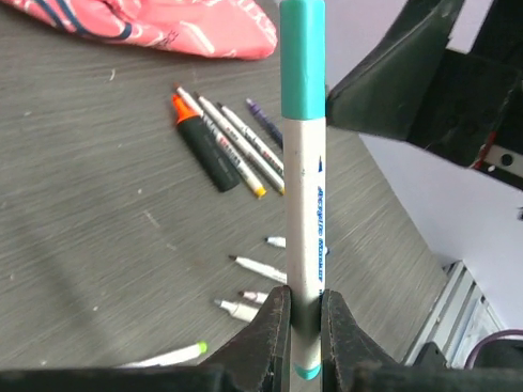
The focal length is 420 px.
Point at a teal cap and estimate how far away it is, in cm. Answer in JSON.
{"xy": [302, 15], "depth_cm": 10.4}
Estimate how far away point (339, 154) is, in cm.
56.0
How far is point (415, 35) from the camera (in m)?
0.175
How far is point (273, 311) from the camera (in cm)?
11.9
